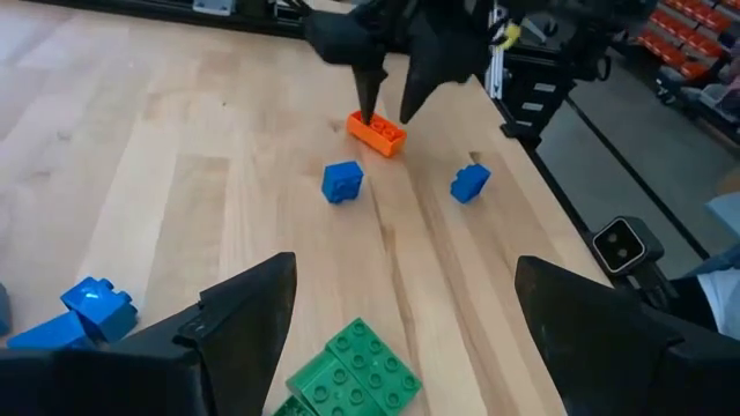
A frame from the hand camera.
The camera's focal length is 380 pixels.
- Report the depth value at the spot at (427, 376).
A. 0.188 metres
B. 0.273 metres
- B.
- Find the distance between the spot at (31, 54) and the camera.
A. 0.410 metres
B. 0.213 metres
- A.
- Please report the distance between the lens and the spot at (90, 47).
A. 0.443 metres
B. 0.874 metres
- A.
- depth of the spot at (353, 274)
A. 0.146 metres
B. 0.318 metres
- B.
- Seen from the camera, which is farther off, the spot at (693, 249) or the spot at (239, 305)?
A. the spot at (239, 305)
B. the spot at (693, 249)
- B.
- Tell me how far it is between the spot at (239, 305) and the spot at (427, 376).
A. 0.421 metres
B. 0.235 metres
C. 1.347 metres
D. 0.753 metres
- B.
